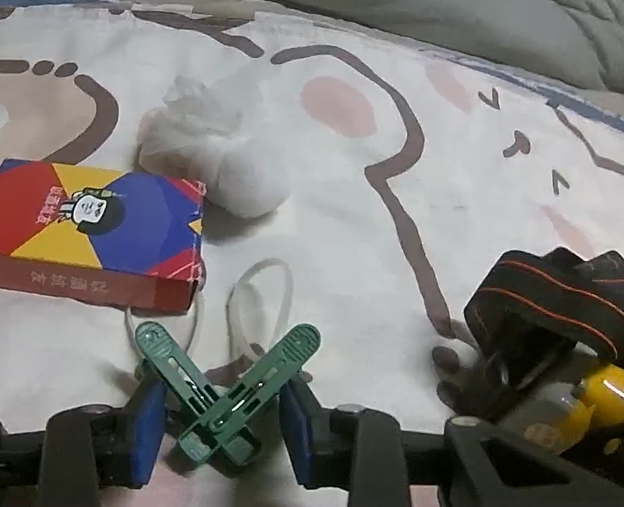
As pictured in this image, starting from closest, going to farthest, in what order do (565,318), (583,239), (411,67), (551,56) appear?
(565,318), (583,239), (411,67), (551,56)

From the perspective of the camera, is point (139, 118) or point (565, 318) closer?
point (565, 318)

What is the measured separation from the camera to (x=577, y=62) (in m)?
0.63

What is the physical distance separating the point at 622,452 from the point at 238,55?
285 mm

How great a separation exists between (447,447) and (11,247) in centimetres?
15.3

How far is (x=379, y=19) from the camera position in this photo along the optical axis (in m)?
0.52

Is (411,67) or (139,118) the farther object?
(411,67)

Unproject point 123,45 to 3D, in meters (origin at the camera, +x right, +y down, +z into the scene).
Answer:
(-0.108, -0.125, 0.284)

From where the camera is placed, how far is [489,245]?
0.28 meters

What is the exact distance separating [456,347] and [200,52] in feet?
0.72

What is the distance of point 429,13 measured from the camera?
526 millimetres

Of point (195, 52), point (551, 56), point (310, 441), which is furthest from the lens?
point (551, 56)

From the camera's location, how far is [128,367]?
0.533ft

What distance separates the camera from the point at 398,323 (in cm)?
21.8

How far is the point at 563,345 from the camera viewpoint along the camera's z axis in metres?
0.17

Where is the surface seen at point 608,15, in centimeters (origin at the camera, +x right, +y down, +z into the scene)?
(44.0, -33.5, 62.4)

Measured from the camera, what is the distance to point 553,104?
418 millimetres

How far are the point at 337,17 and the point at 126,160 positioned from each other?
0.37m

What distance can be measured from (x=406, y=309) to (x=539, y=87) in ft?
1.34

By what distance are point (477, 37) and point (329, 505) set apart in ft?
1.81

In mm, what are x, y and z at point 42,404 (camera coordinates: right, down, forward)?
(-80, 46, 141)

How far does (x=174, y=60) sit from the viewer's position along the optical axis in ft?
0.95
